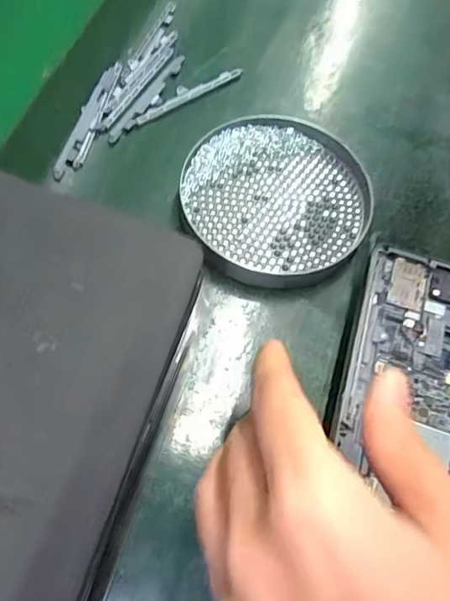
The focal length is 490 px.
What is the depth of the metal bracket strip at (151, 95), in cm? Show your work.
Opposite edges: (184, 56), (108, 142)
Real size: about 8.0 cm
Size in pixels = sqrt((184 - 108)^2 + (142 - 56)^2) = 115 px
Depth = focal length * real size / size in pixels = 490 * 8.0 / 115 = 34.1 cm
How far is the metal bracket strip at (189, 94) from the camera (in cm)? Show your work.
Opposite edges: (135, 121), (241, 68)
Real size: about 8.3 cm
Size in pixels = sqrt((241 - 135)^2 + (121 - 68)^2) = 119 px
Depth = focal length * real size / size in pixels = 490 * 8.3 / 119 = 34.2 cm
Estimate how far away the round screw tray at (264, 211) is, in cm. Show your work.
Opposite edges: (178, 201), (374, 201)
Real size: about 12.1 cm
Size in pixels = 374 - 178 = 196 px
Depth = focal length * real size / size in pixels = 490 * 12.1 / 196 = 30.2 cm
